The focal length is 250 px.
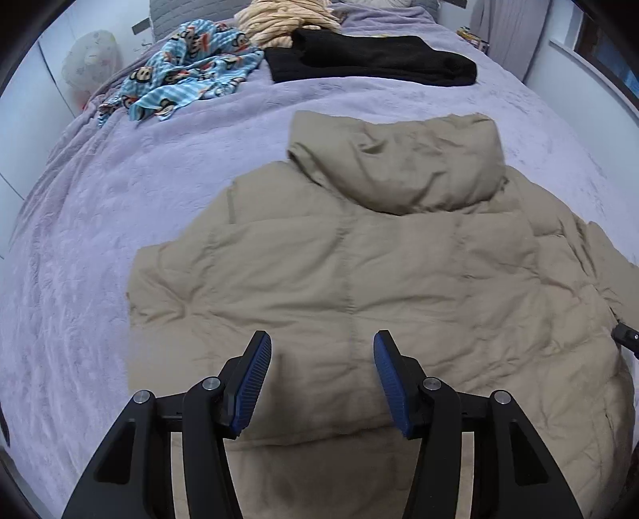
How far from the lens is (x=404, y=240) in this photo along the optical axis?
0.172m

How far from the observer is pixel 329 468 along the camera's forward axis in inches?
5.03

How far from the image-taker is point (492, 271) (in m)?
0.170

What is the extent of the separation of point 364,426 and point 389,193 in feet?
0.587

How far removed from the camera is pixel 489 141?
0.616ft

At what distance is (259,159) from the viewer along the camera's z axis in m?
0.272

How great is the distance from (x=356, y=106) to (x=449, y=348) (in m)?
0.347

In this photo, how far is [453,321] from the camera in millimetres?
150

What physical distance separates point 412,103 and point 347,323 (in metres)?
0.375

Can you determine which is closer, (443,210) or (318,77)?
(443,210)

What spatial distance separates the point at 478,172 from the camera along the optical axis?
19.0 centimetres

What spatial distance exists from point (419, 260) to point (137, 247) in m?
0.288

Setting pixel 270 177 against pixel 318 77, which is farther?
pixel 318 77

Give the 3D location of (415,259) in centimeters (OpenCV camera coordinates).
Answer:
(6.7, -0.9, 16.6)

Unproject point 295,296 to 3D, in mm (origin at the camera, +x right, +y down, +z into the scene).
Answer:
(-17, 15, 164)

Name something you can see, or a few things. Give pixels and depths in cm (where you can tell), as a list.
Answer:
- bed (99, 239)
- tan puffer jacket (360, 272): 16.6 cm

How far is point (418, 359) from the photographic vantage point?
14.1cm
